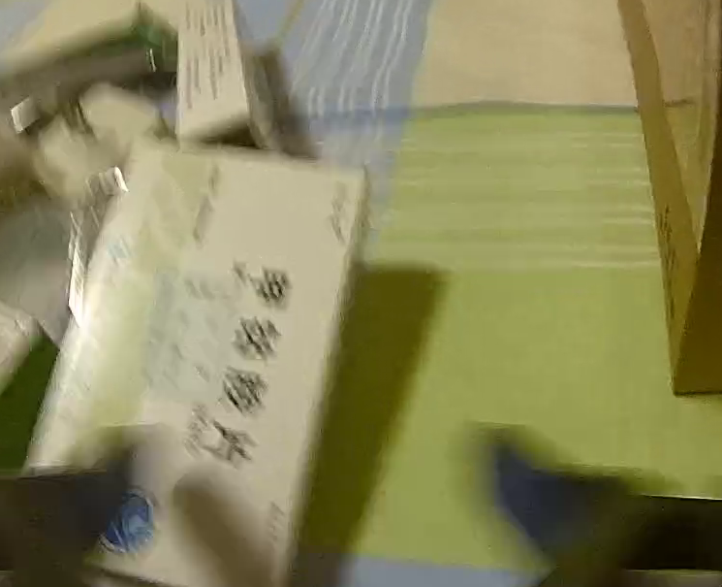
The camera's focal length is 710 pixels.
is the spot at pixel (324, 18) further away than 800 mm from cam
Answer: no
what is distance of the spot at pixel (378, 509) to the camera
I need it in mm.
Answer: 194
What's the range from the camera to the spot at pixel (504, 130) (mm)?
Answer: 267
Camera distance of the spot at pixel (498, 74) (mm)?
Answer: 286
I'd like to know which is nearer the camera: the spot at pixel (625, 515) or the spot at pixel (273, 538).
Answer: spot at pixel (625, 515)
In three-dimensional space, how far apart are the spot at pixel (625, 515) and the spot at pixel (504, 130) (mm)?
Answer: 204
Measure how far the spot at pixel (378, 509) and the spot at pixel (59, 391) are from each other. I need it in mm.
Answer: 92
